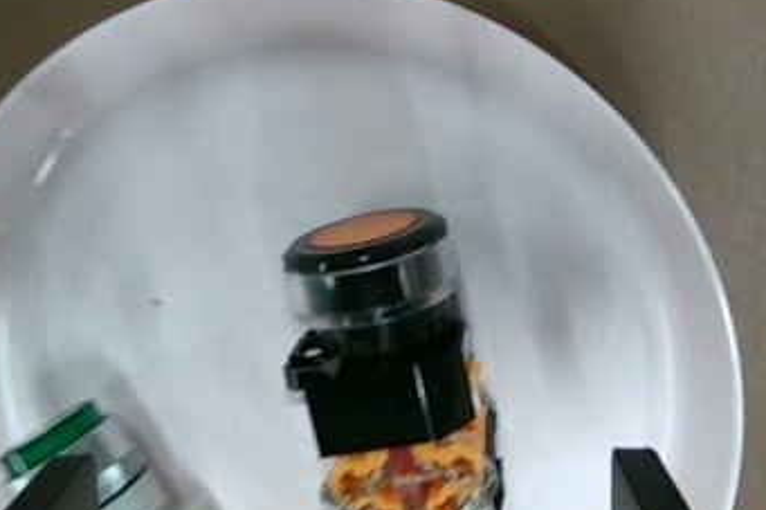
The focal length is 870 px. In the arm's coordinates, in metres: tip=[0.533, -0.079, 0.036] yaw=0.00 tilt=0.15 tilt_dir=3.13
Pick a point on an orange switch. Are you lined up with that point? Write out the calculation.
Orange switch: pixel (378, 371)
Going straight down, the gripper lands at: (365, 442)
Offset right in the image ≈ 0.003 m
Offset up in the image ≈ 0.015 m
Image right, in the arm's axes = (cos(yaw), sin(yaw)) = (cos(0.00), sin(0.00)) = (1.000, 0.000)
Image up, in the arm's axes = (-sin(yaw), cos(yaw)) = (0.000, 1.000)
Move = offset right × image right + offset up × image up = 0.003 × (1.000, 0.000) + 0.015 × (0.000, 1.000) = (0.003, 0.015) m
New position = tip + move = (0.533, -0.079) + (0.003, 0.015) = (0.536, -0.064) m
Distance to move = √(0.003² + 0.015²) = 0.015 m
Lined up (within 0.02 m)? 0.015 < 0.02, so yes
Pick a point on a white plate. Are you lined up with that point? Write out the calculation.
White plate: pixel (587, 171)
Going straight down, the gripper lands at: (365, 442)
Offset right in the image ≈ 0.044 m
Offset up in the image ≈ 0.051 m
Image right, in the arm's axes = (cos(yaw), sin(yaw)) = (cos(0.00), sin(0.00)) = (1.000, 0.000)
Image up, in the arm's axes = (-sin(yaw), cos(yaw)) = (0.000, 1.000)
Move = offset right × image right + offset up × image up = 0.044 × (1.000, 0.000) + 0.051 × (0.000, 1.000) = (0.044, 0.051) m
New position = tip + move = (0.533, -0.079) + (0.044, 0.051) = (0.577, -0.028) m
Distance to move = √(0.044² + 0.051²) = 0.067 m
Lined up (within 0.02 m)? 0.067 ≥ 0.02, so no
